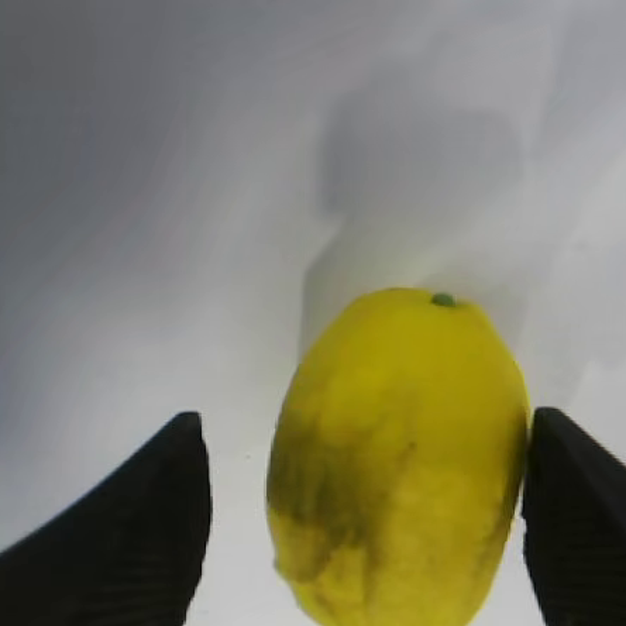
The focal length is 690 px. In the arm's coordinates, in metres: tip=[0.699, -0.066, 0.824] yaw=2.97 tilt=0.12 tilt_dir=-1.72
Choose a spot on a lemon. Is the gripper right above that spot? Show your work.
Lemon: at (395, 464)
Spot straight below the gripper: (363, 458)
Error right in the picture ≈ 0.004 m
Error up in the picture ≈ 0.008 m
Picture right, in the arm's axes = (cos(yaw), sin(yaw)) = (cos(2.97), sin(2.97)) = (-0.985, 0.171)
Picture up, in the arm's axes = (-sin(yaw), cos(yaw)) = (-0.171, -0.985)
Move = error right * picture right + error up * picture up = 0.004 * (-0.985, 0.171) + 0.008 * (-0.171, -0.985) = (-0.005, -0.007) m
Goal = tip + move = (0.699, -0.066) + (-0.005, -0.007) = (0.694, -0.073) m
Distance to move = sqrt((-0.005)^2 + (-0.007)^2) = 0.009 m
Lined up (within 0.02 m)? 0.009 < 0.02, so yes
